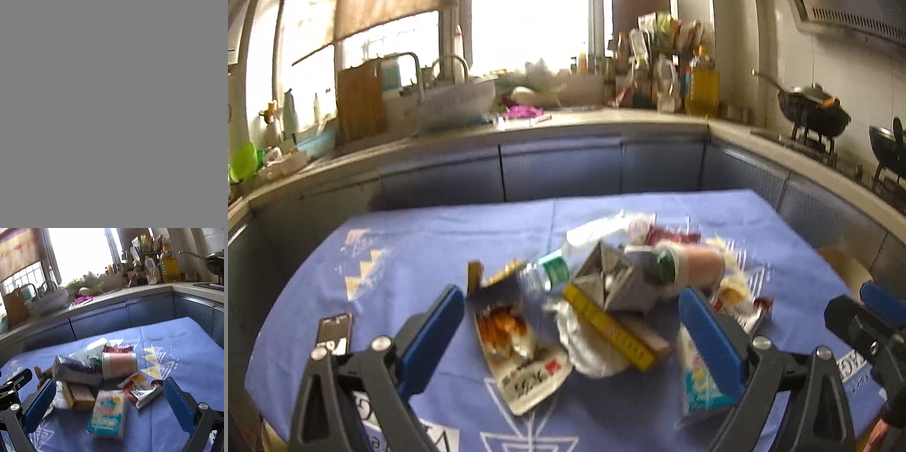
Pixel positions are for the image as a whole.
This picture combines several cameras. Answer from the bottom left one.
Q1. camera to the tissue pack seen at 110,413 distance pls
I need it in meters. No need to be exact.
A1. It's about 0.21 meters away.

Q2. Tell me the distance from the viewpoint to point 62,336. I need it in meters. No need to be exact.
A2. Its depth is about 0.84 meters.

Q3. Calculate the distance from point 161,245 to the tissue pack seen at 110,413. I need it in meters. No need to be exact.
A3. It comes to 1.44 meters.

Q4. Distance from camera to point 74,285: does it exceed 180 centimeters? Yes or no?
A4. no

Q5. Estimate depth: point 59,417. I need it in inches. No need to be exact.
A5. 10 inches or so.

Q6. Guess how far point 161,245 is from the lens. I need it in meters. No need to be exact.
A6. 0.98 meters, roughly.

